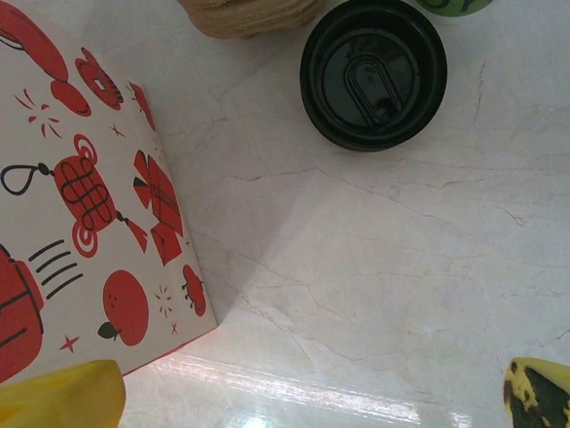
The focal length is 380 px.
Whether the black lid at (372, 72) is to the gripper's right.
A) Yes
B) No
A
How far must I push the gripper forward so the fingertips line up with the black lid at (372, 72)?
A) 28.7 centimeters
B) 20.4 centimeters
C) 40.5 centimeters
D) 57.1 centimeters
B
